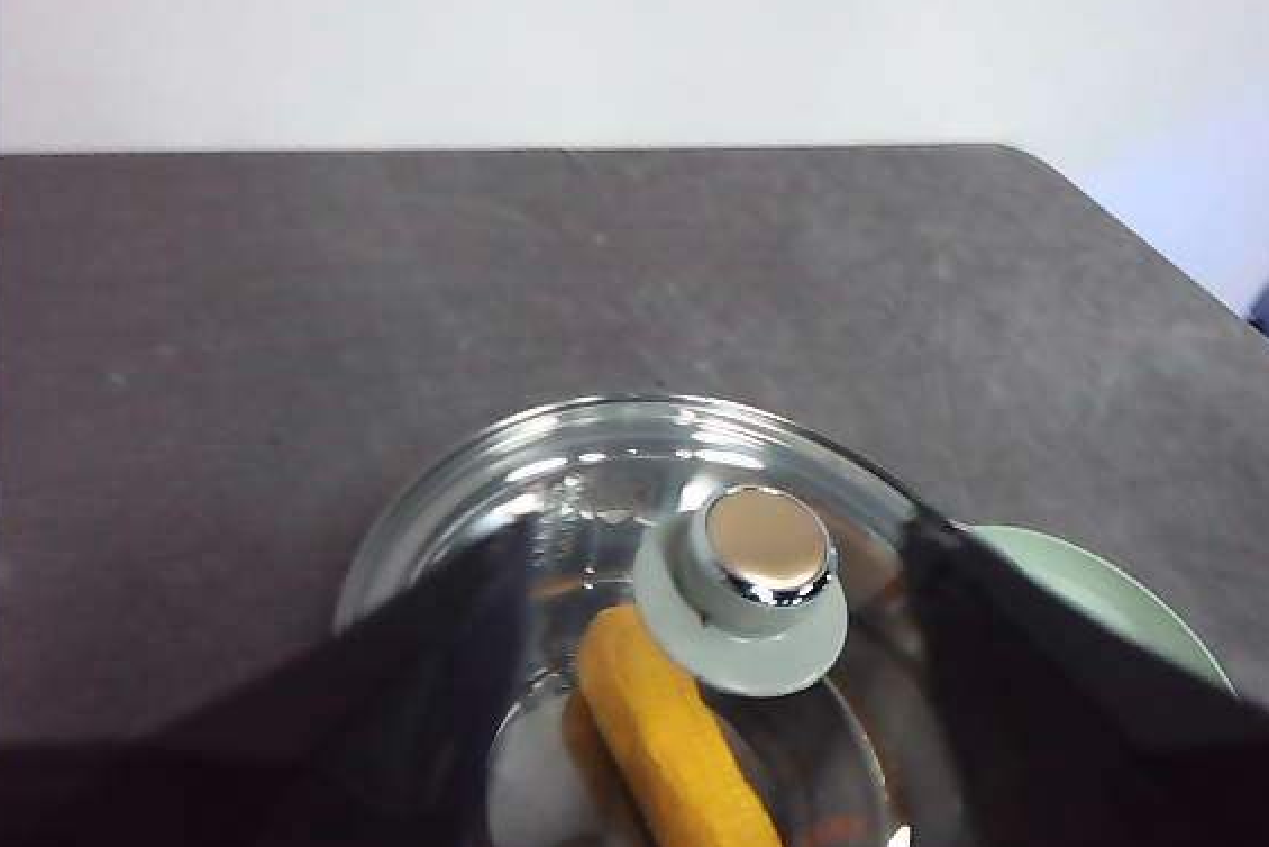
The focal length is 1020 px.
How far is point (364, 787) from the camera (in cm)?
8.4
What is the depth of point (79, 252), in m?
0.597
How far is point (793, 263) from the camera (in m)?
0.798
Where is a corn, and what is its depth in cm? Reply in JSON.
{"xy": [672, 756], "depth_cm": 32.7}
